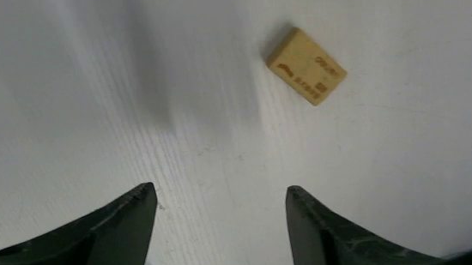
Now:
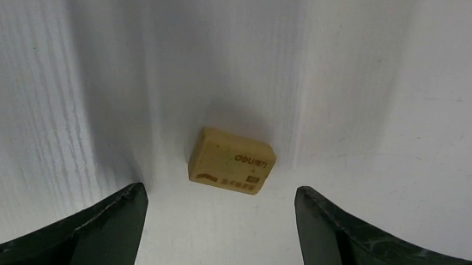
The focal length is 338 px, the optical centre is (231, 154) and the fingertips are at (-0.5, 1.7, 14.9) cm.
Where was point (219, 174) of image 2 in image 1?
[296, 70]
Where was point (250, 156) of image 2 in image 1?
[327, 62]
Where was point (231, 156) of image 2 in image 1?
[313, 55]
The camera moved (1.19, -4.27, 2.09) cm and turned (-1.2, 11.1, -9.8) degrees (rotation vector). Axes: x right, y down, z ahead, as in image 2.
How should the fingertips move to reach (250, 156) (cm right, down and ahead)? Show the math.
In image 1: (327, 62)
Lens distortion: small
Without the rotation = (327, 62) rotated by (1.2, -11.1, 9.8) degrees = (274, 70)
Parallax in y = 70 − 156 = -86 px
Pixels from centre = 70 − 154 = -84 px
Depth = (focal length × move down − pixels from centre × move ahead) ÷ parallax = (338 × (-4.27) − (-84) × 2.09) ÷ (-86) = (-1443.26 − (-175.56)) ÷ (-86) = -1267.7 ÷ (-86) = 14.7 cm
Right of the camera = (x − centre x) × depth ÷ focal length = (250 − 231) × 14.7 ÷ 338 = 0.8 cm
Down from the camera = (y − centre y) × depth ÷ focal length = (156 − 154) × 14.7 ÷ 338 = 0.1 cm
Offset = (right, down, depth) − fingertips = (0.8, 0.1, 14.7) − (-0.5, 1.7, 14.9) = (1.3, -1.6, -0.2) cm
Between the fingers? maybe
